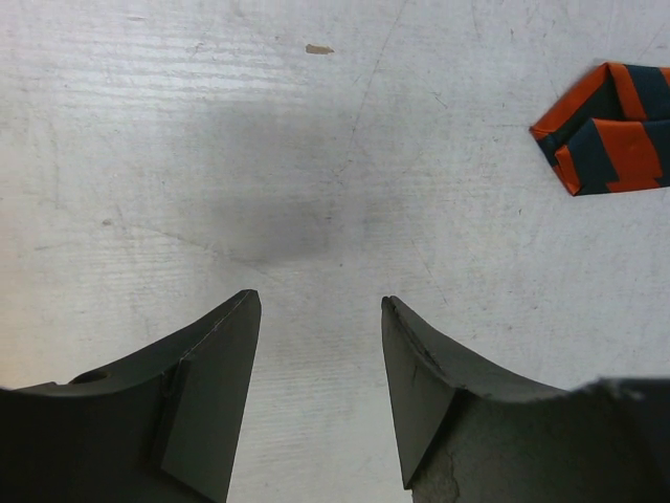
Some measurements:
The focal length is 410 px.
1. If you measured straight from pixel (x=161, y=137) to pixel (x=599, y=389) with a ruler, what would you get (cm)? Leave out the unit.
18.7
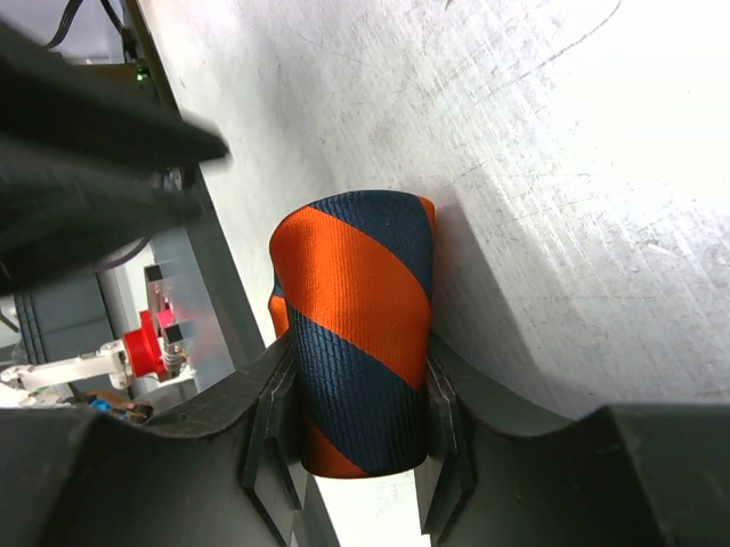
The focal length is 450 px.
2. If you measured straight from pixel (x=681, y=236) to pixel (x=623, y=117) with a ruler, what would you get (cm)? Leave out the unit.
2.3
